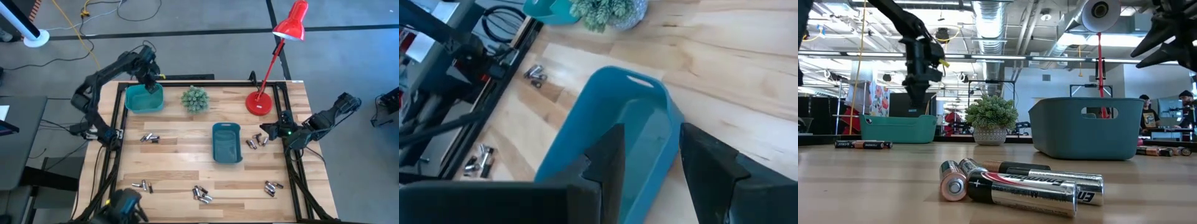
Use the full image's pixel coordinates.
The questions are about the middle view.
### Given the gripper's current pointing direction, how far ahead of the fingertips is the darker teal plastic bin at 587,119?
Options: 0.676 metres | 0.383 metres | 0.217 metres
0.217 metres

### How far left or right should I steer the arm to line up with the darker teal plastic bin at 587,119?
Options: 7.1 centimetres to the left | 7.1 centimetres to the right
7.1 centimetres to the left

